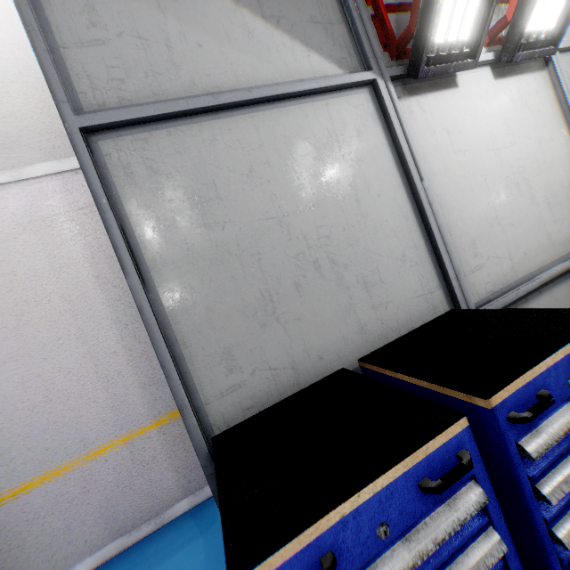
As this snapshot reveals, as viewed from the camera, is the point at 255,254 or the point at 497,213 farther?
the point at 497,213

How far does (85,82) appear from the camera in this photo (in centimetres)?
149

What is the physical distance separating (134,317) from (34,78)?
9.26 feet

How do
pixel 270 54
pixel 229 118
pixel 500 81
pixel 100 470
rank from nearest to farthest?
1. pixel 229 118
2. pixel 270 54
3. pixel 500 81
4. pixel 100 470

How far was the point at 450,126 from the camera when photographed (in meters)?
2.23

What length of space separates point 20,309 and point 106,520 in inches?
92.8

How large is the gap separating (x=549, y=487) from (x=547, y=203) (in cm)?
251

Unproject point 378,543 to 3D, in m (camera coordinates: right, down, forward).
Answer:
(0.26, 0.71, 0.78)

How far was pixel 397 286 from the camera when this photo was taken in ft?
6.42

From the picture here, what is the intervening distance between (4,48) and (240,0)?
10.2 feet

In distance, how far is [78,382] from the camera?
9.83ft

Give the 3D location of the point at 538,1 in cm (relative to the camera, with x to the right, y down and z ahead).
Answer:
(191, -213, 214)

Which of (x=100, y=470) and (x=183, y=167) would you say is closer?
(x=183, y=167)

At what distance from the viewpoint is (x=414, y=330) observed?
1.81 metres

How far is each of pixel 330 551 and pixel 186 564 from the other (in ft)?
8.85

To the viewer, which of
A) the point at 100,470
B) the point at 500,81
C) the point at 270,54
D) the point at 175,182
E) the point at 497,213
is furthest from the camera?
the point at 100,470

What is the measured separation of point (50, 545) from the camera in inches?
111

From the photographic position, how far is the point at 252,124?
175 centimetres

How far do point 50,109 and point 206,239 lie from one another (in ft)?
10.2

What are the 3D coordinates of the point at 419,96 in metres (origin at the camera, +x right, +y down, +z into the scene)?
(1.03, -1.43, 2.17)

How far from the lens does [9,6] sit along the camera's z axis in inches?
122

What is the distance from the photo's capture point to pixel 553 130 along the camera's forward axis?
2.61 m

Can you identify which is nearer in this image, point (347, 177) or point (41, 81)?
point (347, 177)
